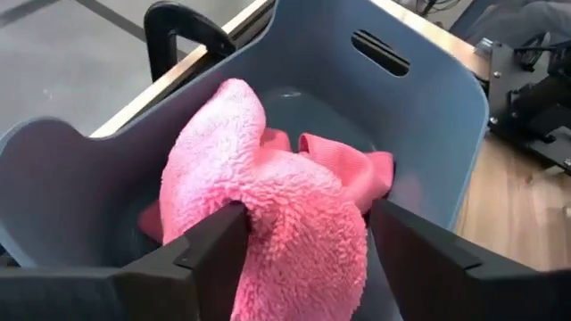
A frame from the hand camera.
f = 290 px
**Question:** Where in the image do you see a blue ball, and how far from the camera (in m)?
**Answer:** Blue ball not visible

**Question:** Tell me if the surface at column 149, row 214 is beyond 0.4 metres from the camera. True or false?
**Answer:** False

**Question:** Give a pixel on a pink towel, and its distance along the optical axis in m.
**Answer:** column 285, row 214, 0.101 metres

